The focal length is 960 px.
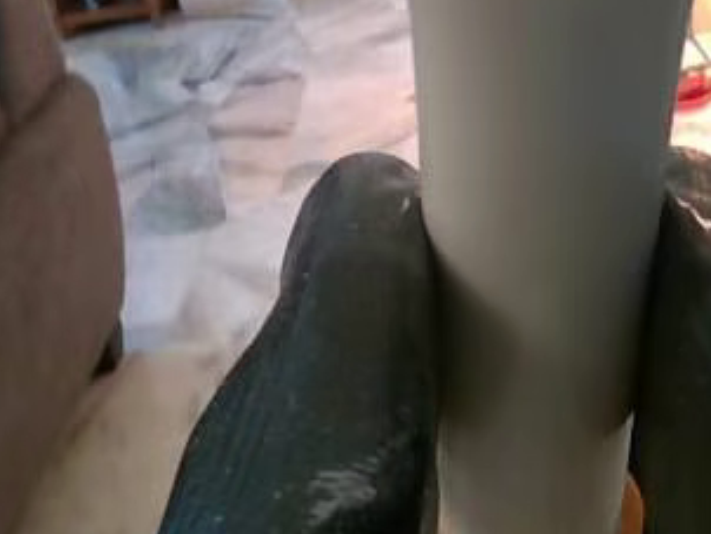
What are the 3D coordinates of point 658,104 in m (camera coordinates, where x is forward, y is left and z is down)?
(0.068, -0.022, -0.012)

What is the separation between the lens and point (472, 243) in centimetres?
7.6

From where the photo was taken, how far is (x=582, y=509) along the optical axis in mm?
96

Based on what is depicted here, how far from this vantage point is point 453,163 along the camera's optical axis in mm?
73

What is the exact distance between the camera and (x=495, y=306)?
0.08 m

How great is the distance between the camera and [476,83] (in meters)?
0.07

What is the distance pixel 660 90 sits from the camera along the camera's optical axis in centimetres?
6.8

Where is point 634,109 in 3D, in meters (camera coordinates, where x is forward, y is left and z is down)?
(0.067, -0.020, -0.011)

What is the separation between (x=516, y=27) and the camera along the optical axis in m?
0.06

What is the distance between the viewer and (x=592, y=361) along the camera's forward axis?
0.269 ft

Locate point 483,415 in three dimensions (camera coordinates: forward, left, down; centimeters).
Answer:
(8.8, -1.2, 1.3)

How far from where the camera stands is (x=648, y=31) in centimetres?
6.3
